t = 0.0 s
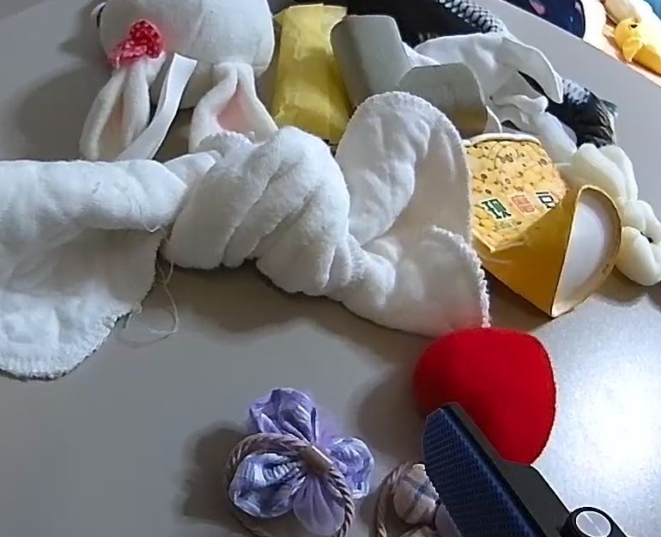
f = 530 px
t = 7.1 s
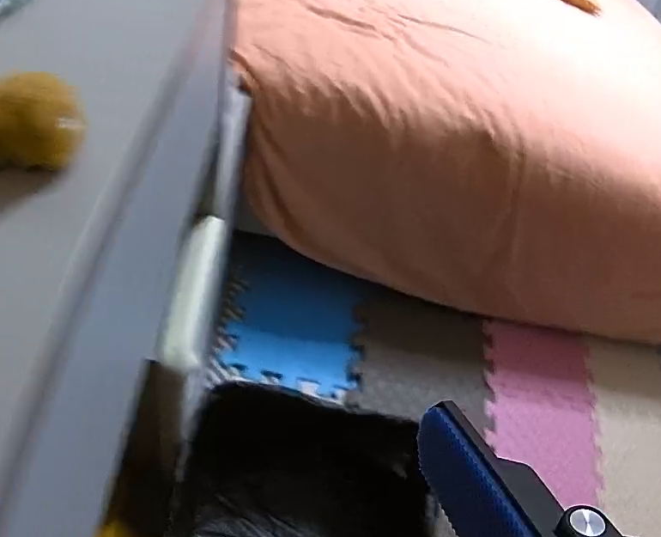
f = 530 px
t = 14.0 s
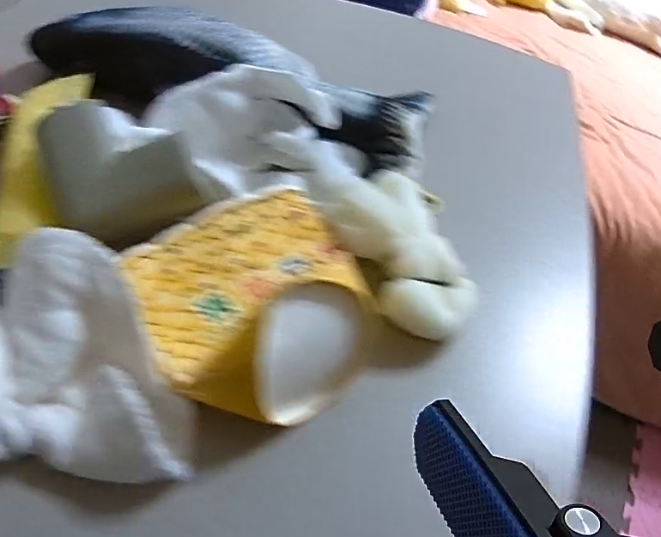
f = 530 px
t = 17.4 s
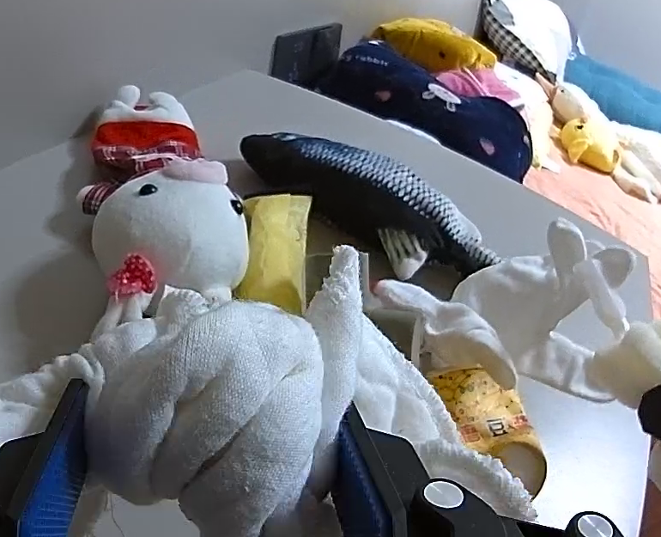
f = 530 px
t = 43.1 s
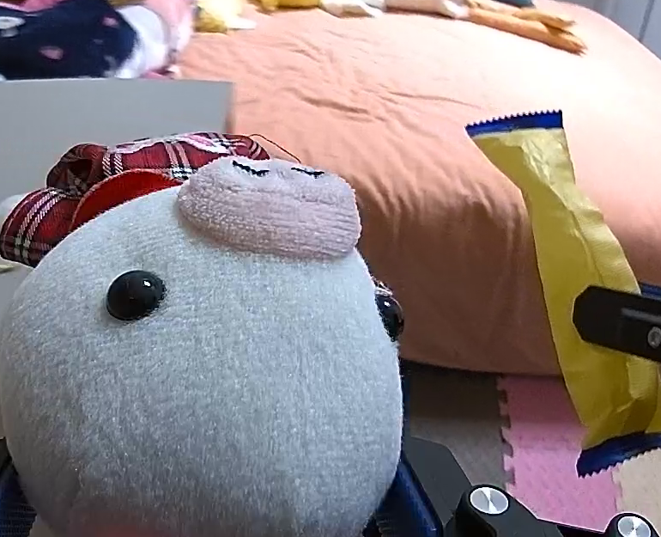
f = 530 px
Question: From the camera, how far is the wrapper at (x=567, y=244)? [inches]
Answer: 6.8 in

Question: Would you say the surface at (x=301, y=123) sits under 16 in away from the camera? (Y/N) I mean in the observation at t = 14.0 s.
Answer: Y

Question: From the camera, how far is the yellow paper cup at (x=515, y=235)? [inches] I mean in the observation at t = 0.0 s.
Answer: 7.5 in

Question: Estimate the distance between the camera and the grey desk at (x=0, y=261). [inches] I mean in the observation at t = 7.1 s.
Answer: 5.5 in

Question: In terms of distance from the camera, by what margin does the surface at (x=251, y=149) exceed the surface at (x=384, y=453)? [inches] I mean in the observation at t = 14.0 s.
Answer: 3.1 in

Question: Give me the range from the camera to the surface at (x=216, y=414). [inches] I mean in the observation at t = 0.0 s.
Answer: 5.9 in

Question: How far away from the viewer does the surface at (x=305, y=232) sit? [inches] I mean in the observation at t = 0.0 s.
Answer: 6.3 in

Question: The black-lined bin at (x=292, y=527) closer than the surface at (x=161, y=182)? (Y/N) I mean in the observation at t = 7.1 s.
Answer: N

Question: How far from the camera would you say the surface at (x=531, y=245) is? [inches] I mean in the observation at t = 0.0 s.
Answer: 6.9 in

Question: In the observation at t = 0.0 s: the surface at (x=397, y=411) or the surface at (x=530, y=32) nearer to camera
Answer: the surface at (x=397, y=411)

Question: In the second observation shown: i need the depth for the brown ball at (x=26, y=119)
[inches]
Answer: 5.6 in

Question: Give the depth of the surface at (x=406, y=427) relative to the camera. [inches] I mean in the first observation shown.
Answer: 6.3 in

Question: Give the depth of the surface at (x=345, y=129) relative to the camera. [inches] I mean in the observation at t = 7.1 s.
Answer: 31.6 in

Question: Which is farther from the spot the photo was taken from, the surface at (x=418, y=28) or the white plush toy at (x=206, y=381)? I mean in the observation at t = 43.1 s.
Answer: the surface at (x=418, y=28)

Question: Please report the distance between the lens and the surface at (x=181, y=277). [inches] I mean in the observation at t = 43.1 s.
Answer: 3.3 in

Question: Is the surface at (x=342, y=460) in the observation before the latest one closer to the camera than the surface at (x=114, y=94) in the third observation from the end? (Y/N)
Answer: Y

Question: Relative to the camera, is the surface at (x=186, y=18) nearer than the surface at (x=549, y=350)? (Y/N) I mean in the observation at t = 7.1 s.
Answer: Y

